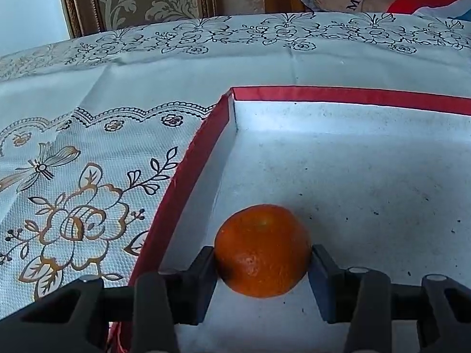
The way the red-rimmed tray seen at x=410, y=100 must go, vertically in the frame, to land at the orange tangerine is down.
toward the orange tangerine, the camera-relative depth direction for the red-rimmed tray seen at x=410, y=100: closer
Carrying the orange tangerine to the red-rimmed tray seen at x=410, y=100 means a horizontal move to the right in the frame.
